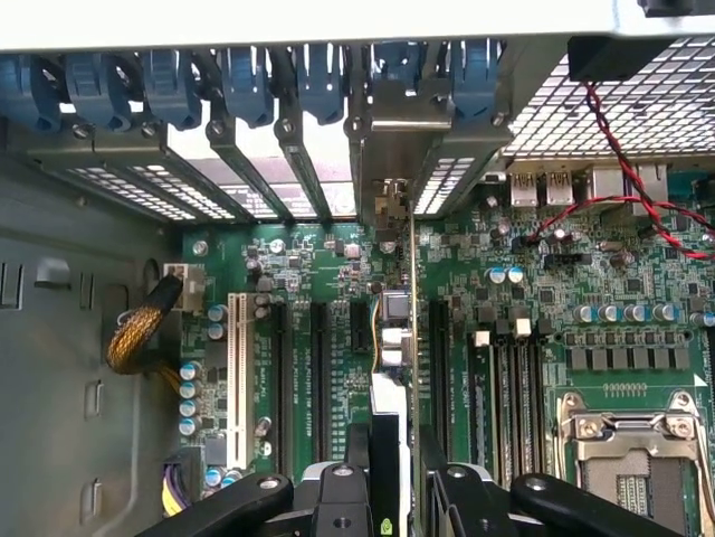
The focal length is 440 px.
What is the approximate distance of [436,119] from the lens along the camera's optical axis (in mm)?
120

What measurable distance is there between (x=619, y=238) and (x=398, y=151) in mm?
160

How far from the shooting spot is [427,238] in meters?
0.235

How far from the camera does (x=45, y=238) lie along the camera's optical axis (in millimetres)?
147

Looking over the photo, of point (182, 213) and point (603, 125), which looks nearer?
point (603, 125)

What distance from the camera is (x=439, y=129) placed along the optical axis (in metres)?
0.122

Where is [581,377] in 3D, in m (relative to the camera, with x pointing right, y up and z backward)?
(0.116, -0.054, -0.225)

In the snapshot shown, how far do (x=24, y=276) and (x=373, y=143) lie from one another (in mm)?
118

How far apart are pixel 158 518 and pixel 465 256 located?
7.98 inches

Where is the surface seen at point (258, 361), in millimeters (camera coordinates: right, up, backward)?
(-51, -46, -230)

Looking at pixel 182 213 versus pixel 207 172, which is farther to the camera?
pixel 182 213

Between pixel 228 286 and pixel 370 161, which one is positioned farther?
pixel 228 286

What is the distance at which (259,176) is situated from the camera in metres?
0.162

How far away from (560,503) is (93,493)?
0.558 ft

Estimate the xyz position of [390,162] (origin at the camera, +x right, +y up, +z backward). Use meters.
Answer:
(0.011, 0.036, -0.145)

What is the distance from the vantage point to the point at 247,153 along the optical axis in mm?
141

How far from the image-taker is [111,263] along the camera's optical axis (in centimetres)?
18.6

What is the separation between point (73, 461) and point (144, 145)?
0.118 metres

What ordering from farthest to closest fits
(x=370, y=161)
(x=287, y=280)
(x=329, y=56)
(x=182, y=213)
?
(x=287, y=280), (x=182, y=213), (x=370, y=161), (x=329, y=56)

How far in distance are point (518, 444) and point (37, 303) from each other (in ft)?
0.715

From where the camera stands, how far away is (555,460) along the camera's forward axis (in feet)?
0.722

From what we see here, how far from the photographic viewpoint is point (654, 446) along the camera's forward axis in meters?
0.214

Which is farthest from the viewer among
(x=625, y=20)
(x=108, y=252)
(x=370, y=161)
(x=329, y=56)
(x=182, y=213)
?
(x=182, y=213)
